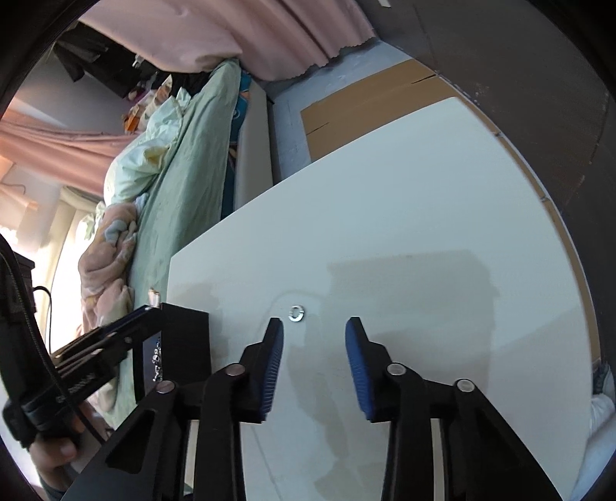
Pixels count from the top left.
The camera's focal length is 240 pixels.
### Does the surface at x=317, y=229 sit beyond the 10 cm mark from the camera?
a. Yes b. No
a

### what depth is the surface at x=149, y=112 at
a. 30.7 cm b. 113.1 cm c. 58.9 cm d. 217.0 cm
b

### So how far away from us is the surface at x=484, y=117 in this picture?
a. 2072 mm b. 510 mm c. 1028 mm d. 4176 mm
b

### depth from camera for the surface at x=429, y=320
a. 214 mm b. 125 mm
b

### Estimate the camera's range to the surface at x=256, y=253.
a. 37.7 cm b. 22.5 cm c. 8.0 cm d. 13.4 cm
b

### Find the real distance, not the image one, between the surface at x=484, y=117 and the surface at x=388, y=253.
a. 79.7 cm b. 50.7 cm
a

